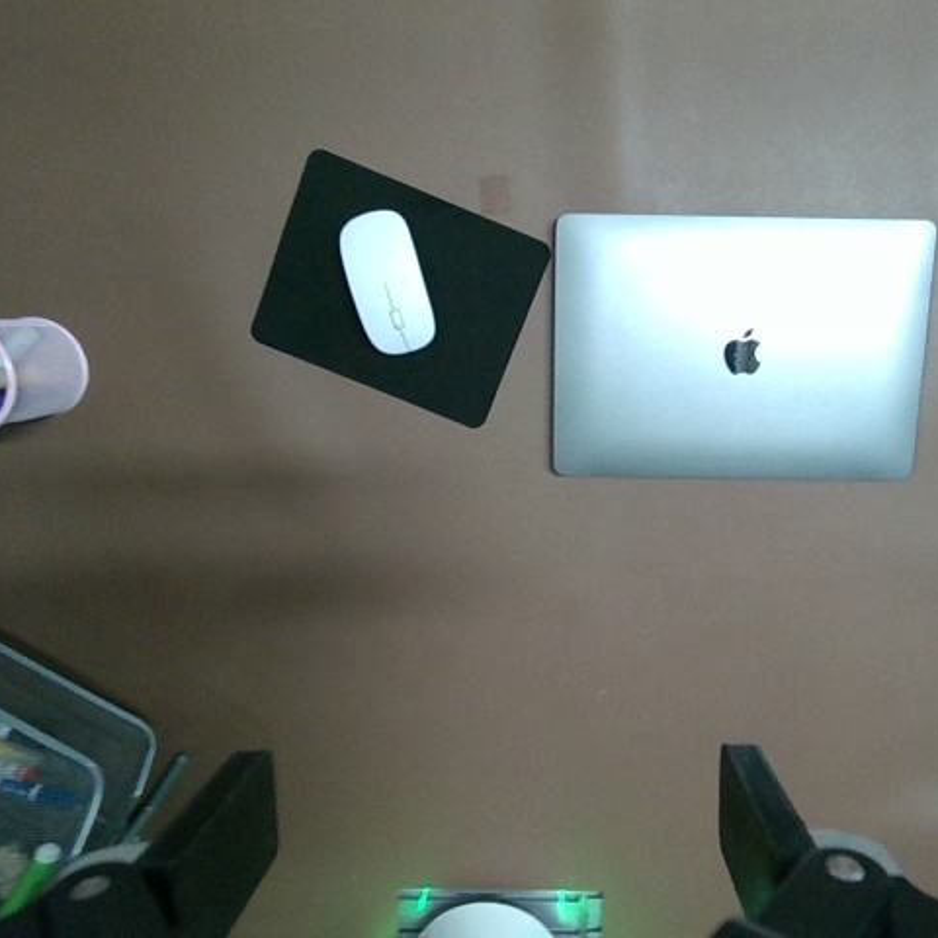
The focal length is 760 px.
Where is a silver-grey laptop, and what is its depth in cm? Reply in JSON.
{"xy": [731, 346], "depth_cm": 61.5}
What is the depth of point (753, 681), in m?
0.68
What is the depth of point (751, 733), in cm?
68.8
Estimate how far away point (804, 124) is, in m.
0.59
